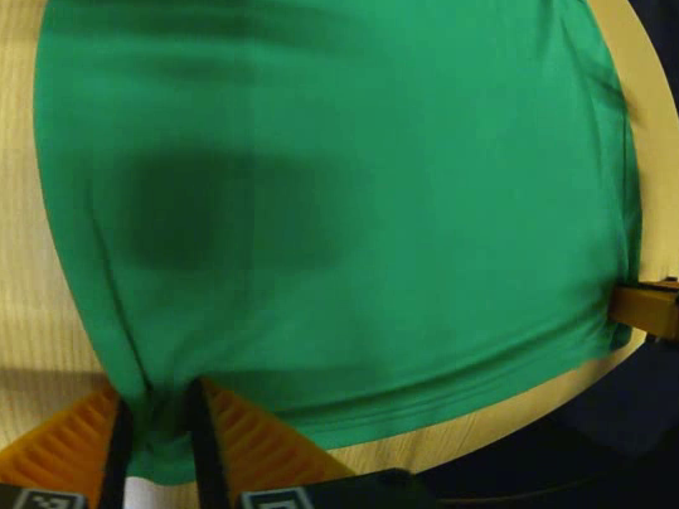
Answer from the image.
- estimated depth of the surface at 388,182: 6.0 inches
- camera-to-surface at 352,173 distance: 5.7 inches
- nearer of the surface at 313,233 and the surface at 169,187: the surface at 169,187
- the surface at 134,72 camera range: 4.1 inches
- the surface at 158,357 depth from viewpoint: 4.9 inches
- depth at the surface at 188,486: 5.8 inches
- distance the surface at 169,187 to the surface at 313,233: 2.1 inches
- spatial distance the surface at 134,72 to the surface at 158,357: 4.4 inches
